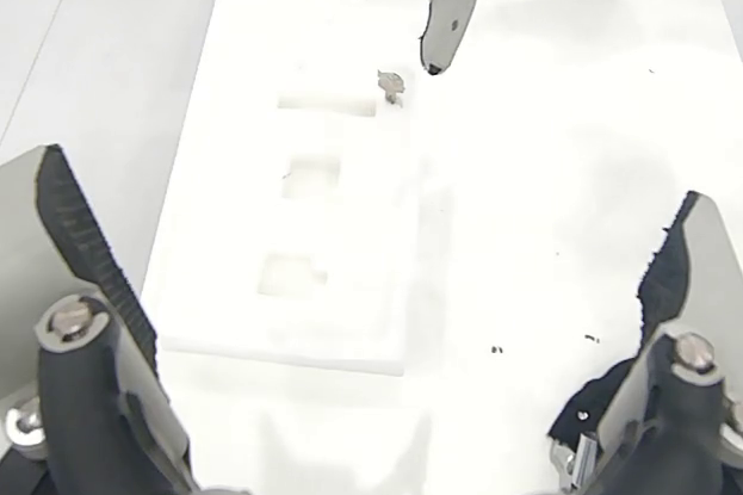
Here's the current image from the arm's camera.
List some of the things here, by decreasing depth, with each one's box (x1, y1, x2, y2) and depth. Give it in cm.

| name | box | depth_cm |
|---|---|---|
| small metal part | [673, 332, 717, 377] | 8.3 |
| small metal part | [48, 297, 94, 342] | 8.3 |
| small metal part | [4, 395, 48, 459] | 8.2 |

